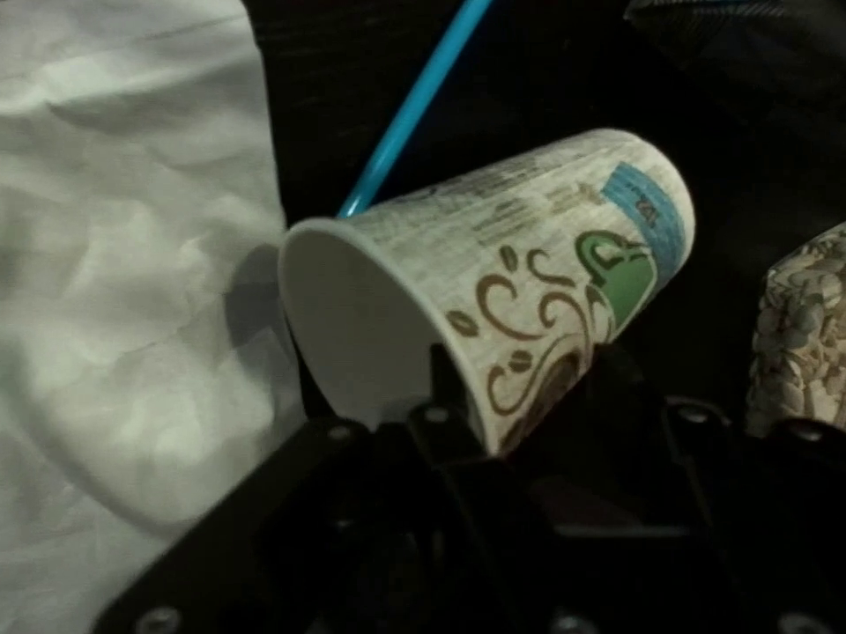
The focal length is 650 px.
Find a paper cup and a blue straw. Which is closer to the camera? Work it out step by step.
Paper cup: at (506, 265), depth ≈ 15.5 cm
Blue straw: at (377, 168), depth ≈ 19.8 cm
Depths: 15.5 < 19.8
Closer to the camera: paper cup
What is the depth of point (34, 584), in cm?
19.3
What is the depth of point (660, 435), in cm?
12.6
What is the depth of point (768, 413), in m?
0.391
